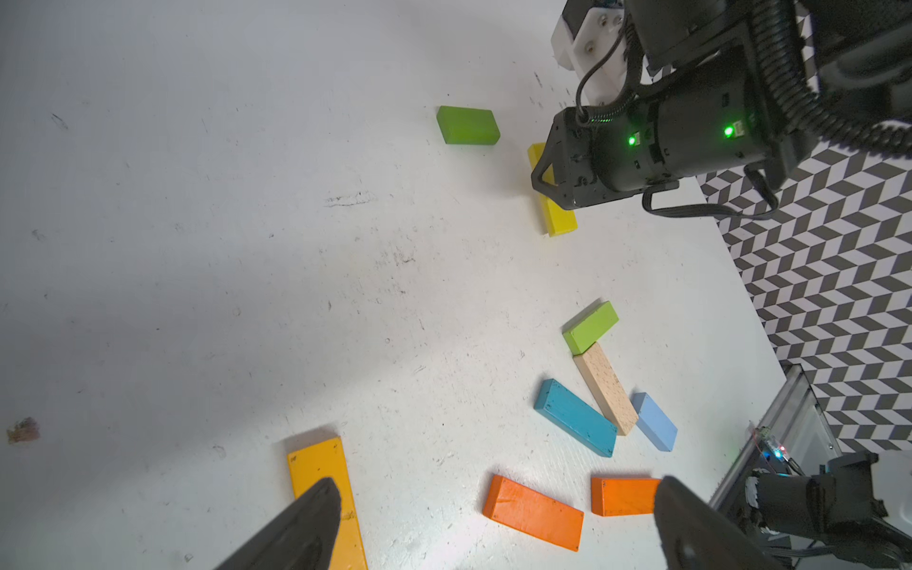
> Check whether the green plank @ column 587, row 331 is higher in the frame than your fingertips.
Yes.
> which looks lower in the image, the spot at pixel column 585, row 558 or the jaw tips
The spot at pixel column 585, row 558.
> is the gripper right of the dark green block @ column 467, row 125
Yes.
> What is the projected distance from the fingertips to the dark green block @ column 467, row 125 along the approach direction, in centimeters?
Approx. 29.9cm.
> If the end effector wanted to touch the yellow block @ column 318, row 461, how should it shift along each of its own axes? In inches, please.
Left by 3.9in, down by 3.1in, forward by 2.7in.
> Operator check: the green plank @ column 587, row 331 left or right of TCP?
Right.
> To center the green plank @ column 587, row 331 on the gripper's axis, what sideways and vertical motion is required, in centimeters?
Right by 11.1cm, down by 8.7cm.
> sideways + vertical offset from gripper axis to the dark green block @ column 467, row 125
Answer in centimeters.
Left by 1.3cm, up by 9.3cm.
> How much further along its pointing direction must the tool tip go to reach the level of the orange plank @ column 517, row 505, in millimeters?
Approx. 93mm.
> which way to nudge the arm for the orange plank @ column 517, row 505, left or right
Right.
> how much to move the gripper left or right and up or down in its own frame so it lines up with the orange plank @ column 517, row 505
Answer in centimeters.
Right by 2.8cm, down by 15.5cm.
